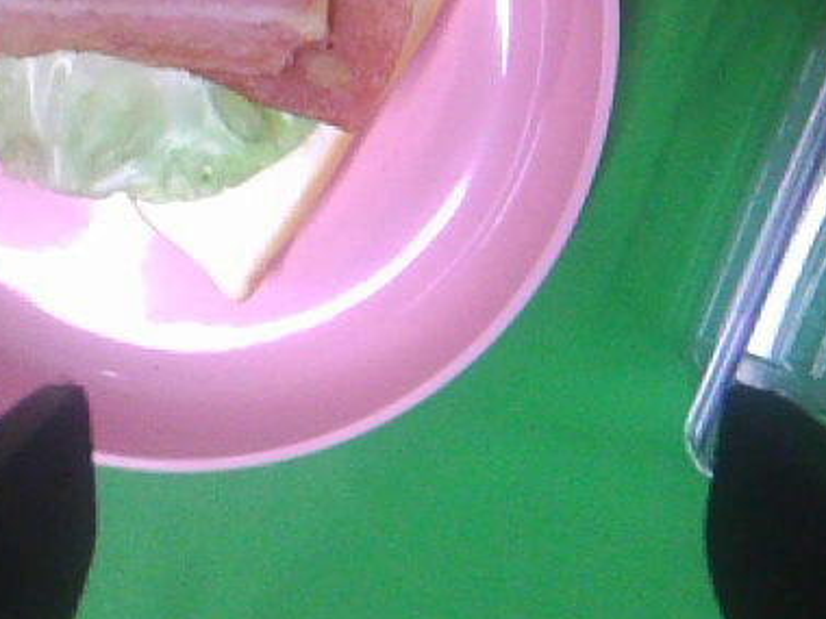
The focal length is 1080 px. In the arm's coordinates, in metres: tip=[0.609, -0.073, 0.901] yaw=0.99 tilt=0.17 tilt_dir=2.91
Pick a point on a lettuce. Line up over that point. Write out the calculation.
Lettuce: pixel (81, 124)
Where the gripper would land: (424, 190)
Gap right in the image ≈ -0.078 m
Gap up in the image ≈ 0.017 m
Image right, in the arm's axes = (cos(yaw), sin(yaw)) = (cos(0.99), sin(0.99)) = (0.549, 0.836)
Image up, in the arm's axes = (-sin(yaw), cos(yaw)) = (-0.836, 0.549)
Move = gap right × image right + gap up × image up = -0.078 × (0.549, 0.836) + 0.017 × (-0.836, 0.549) = (-0.057, -0.056) m
New position = tip + move = (0.609, -0.073) + (-0.057, -0.056) = (0.552, -0.129) m
Length of the move = √((-0.057)² + (-0.056)²) = 0.080 m
Lined up before the move (within 0.02 m)? 0.080 ≥ 0.02, so no
